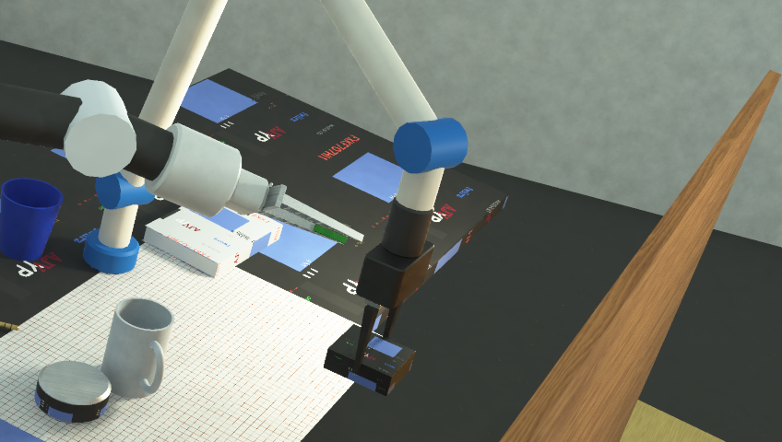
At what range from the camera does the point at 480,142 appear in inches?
199.67

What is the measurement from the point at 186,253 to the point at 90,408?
1.424 feet

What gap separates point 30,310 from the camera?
1.861 m

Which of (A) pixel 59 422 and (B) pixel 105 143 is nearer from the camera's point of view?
(B) pixel 105 143

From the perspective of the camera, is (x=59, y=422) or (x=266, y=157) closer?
(x=59, y=422)

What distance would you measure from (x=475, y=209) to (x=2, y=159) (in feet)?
6.798

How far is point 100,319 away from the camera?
1.887 metres

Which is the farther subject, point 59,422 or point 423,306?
point 423,306

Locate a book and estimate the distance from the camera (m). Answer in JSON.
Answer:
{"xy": [211, 238], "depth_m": 2.110}

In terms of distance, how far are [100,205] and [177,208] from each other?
0.123 metres

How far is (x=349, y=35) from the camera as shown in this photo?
5.296 feet

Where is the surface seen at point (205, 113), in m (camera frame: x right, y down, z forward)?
(-0.326, -0.189, 2.550)

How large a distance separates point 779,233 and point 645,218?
51.5 cm

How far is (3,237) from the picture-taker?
1.948m

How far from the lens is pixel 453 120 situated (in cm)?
159.4

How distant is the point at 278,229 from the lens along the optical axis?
220.0cm

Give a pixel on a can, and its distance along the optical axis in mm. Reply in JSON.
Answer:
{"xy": [72, 392], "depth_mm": 1675}

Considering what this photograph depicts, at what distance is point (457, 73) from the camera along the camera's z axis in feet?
16.255

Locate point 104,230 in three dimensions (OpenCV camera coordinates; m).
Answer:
(-0.391, 0.013, 1.981)
